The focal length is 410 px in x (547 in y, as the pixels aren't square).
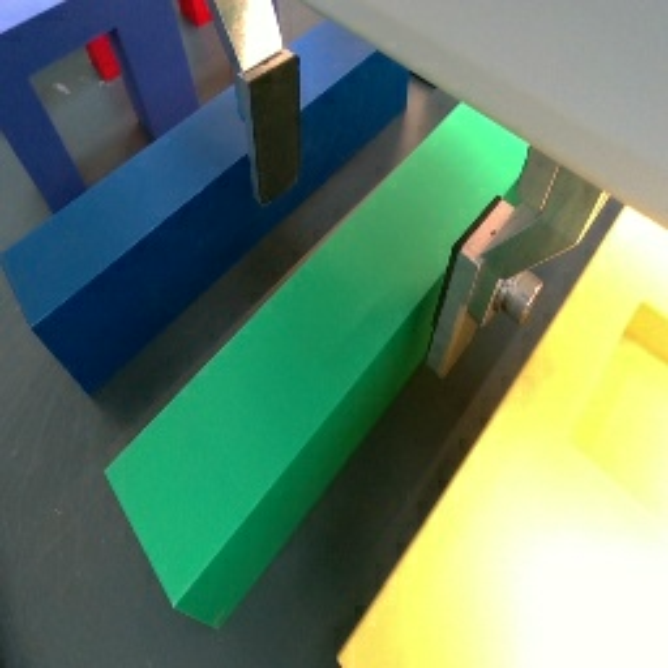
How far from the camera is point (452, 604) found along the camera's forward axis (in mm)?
77

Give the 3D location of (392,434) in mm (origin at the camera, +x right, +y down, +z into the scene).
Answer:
(24, 27, 150)

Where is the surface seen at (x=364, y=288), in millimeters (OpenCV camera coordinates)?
(12, -12, 134)

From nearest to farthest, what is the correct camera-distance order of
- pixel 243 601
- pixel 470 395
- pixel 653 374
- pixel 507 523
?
pixel 507 523, pixel 653 374, pixel 243 601, pixel 470 395

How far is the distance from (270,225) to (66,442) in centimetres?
11.1

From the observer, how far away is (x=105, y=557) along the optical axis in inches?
5.47

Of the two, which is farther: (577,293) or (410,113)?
(410,113)

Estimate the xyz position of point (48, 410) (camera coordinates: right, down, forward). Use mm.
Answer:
(-114, 23, 166)

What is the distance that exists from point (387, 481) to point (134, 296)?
0.364 ft

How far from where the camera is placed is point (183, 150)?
0.566ft

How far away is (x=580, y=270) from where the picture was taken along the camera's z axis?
17.6 centimetres

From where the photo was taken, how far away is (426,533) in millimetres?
83

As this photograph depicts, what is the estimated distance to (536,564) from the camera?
0.08 m

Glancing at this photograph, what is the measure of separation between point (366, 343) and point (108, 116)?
0.23 meters

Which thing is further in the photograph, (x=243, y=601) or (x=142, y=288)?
(x=142, y=288)

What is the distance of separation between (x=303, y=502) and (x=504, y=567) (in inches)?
2.68

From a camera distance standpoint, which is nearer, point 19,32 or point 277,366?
point 277,366

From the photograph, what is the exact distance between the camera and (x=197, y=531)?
10.4cm

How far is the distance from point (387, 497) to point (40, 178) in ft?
0.66

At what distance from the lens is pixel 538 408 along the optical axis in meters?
0.09

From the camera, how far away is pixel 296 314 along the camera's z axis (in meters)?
0.13

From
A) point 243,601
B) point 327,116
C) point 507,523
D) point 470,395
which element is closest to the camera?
point 507,523

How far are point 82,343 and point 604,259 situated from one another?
0.572 ft
